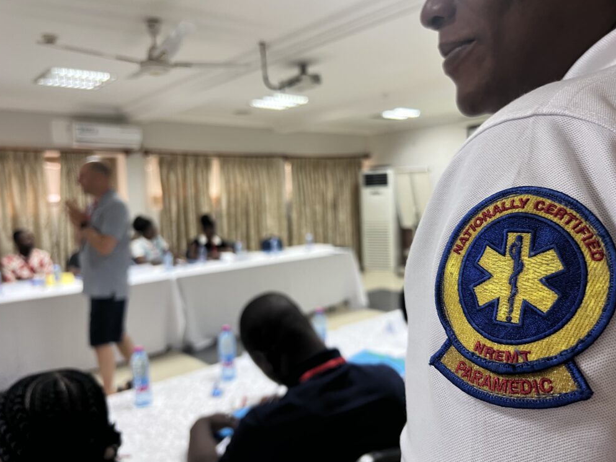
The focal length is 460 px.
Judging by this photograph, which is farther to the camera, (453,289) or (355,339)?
(355,339)

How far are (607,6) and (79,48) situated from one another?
139 inches

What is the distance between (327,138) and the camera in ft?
27.4

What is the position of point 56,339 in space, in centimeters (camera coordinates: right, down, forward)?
(-184, 79, 338)

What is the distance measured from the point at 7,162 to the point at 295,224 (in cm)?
418

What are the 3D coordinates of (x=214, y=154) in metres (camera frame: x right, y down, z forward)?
(-1.38, -1.13, 6.87)

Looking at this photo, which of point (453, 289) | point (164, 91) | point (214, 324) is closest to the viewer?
point (453, 289)

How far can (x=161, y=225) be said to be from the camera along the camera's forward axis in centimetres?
640

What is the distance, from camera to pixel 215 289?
13.9 ft

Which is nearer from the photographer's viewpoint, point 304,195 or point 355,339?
point 355,339

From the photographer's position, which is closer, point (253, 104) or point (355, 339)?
point (355, 339)

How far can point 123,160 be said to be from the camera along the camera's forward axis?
608 centimetres

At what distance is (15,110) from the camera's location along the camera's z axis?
17.1 ft

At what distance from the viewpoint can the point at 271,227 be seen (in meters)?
7.52

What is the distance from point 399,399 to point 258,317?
1.64 feet

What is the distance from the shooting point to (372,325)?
288cm

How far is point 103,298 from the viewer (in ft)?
9.64

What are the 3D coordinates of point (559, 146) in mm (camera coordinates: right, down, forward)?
(152, -51, 279)

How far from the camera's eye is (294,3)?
9.31 ft

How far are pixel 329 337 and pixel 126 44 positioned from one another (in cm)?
259

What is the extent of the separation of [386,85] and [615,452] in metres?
5.20

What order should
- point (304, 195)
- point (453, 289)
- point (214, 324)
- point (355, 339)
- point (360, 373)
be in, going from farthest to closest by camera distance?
point (304, 195) > point (214, 324) > point (355, 339) > point (360, 373) > point (453, 289)

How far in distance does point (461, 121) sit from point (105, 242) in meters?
4.69
